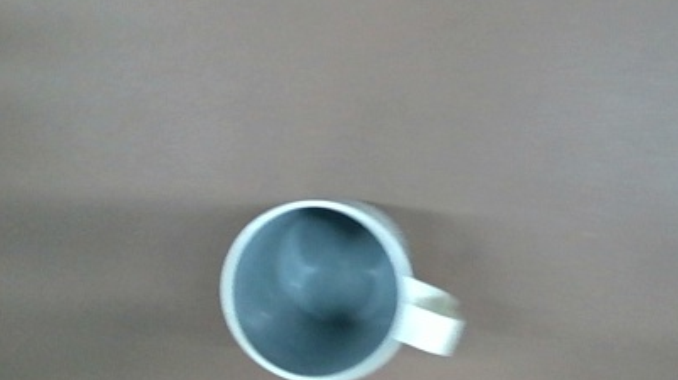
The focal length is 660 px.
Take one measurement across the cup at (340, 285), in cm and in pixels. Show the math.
Actual size ≈ 9.0 cm
Opposite edges: (226, 317), (410, 267)
Size in the image = √((410 − 226)² + (317 − 267)²) = 191 px
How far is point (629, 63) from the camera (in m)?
0.381
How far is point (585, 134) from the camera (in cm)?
38.2
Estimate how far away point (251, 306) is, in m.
0.326
